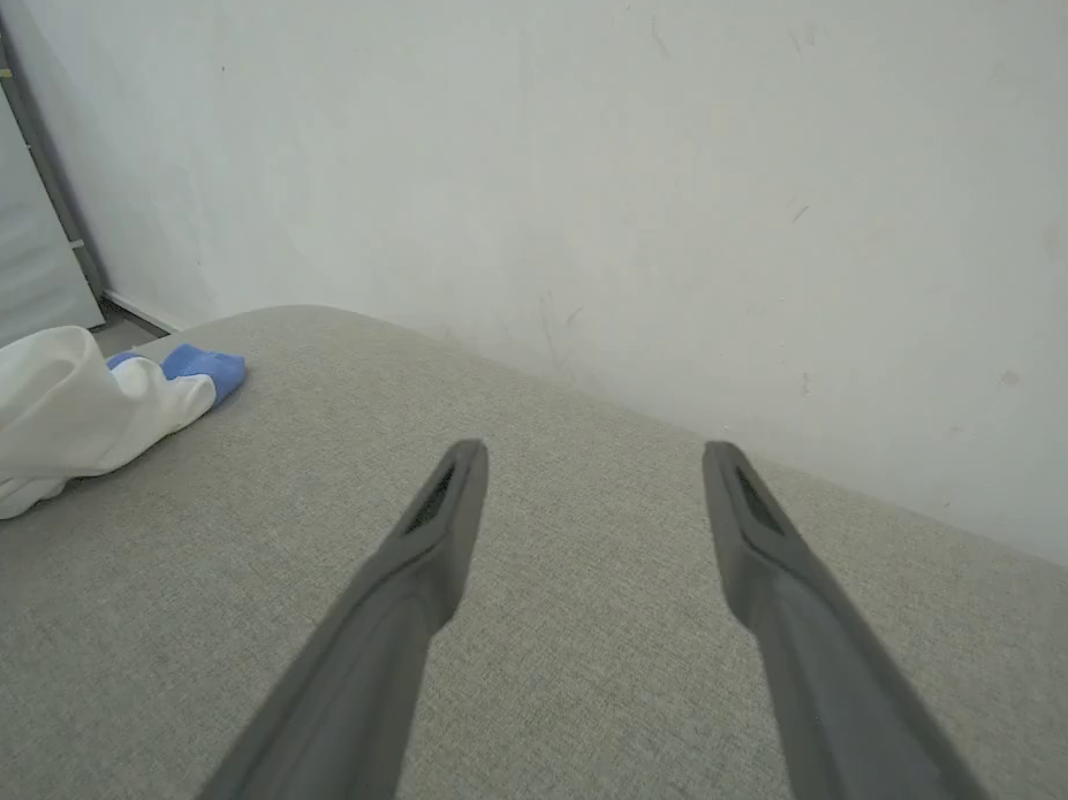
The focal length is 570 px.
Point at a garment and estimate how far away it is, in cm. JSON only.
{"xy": [29, 416], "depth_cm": 26.9}
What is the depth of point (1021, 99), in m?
0.296
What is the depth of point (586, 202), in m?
0.492
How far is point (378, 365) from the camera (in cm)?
44.7
